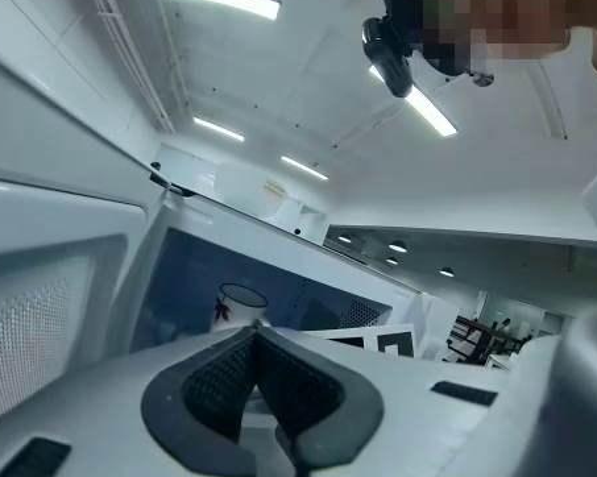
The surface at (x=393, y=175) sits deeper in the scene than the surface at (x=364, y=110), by eighty-six centimetres.
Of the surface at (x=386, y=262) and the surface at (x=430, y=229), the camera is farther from the surface at (x=386, y=262).
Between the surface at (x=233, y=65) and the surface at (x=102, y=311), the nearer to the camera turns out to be the surface at (x=102, y=311).
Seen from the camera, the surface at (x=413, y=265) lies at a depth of six hundred fourteen centimetres.
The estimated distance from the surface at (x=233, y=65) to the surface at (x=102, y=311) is four hundred thirty-eight centimetres.
